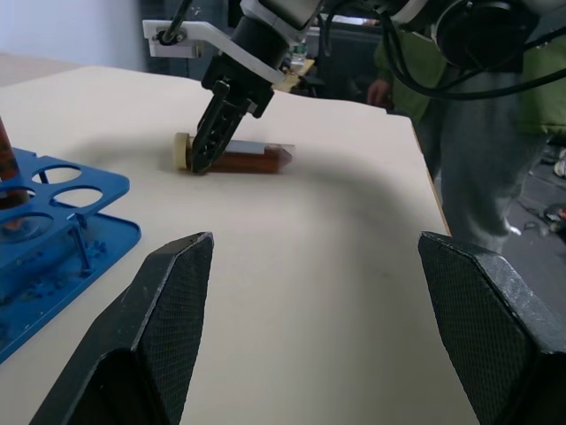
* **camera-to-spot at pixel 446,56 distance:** 285 mm
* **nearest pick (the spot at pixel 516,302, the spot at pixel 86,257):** The spot at pixel 516,302
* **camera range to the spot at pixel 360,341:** 190 mm
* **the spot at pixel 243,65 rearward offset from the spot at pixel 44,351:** 117 mm
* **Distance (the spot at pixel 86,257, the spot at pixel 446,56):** 307 mm
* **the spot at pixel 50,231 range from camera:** 175 mm
